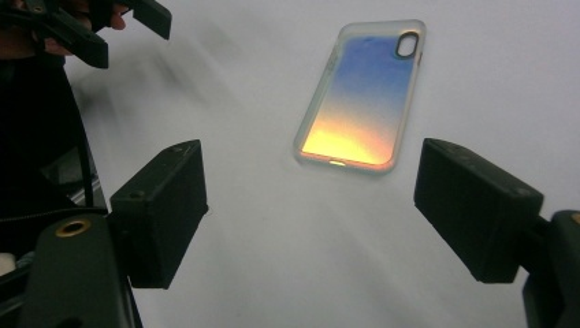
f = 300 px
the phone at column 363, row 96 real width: 3.1 inches.
